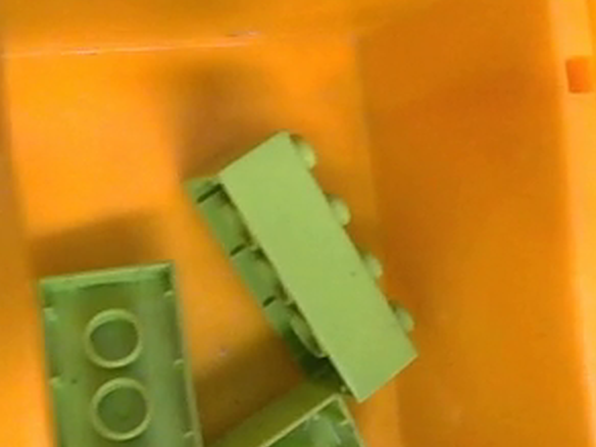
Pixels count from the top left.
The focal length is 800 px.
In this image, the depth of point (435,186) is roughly 20 cm.
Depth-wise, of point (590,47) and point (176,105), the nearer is point (590,47).
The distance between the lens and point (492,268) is 18 cm.
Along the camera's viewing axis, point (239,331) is 21 cm out.
